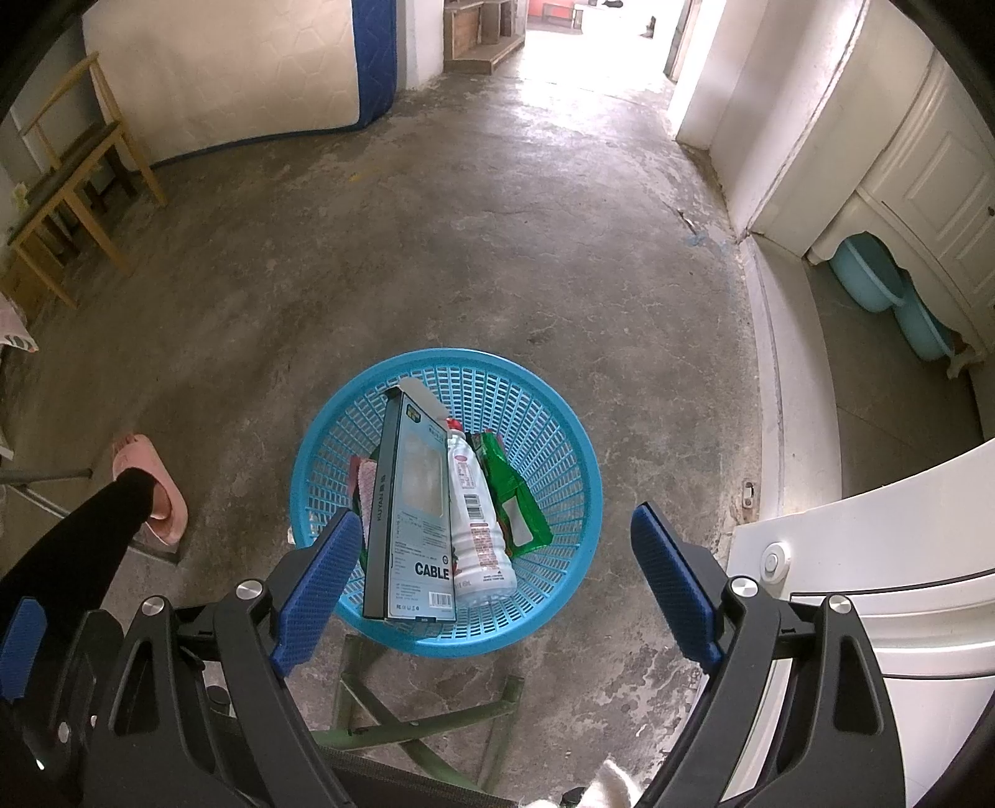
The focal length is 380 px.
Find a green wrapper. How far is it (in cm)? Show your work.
Pixel: (510, 491)
Edge pixels: (491, 432), (533, 551)
Size in the image = √((533 − 491)² + (551 − 432)²) = 126 px
Actual size ≈ 12.9 cm
Depth = focal length × actual size ÷ size in the image = 380 × 12.9 ÷ 126 = 38.9 cm
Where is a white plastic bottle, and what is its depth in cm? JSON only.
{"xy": [476, 523], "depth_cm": 32.9}
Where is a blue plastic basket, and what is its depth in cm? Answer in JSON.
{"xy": [560, 448], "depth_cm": 33.7}
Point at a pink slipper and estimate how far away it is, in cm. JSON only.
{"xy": [172, 495], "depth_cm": 44.6}
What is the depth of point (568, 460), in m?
0.33
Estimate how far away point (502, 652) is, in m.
0.43
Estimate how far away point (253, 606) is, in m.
0.06
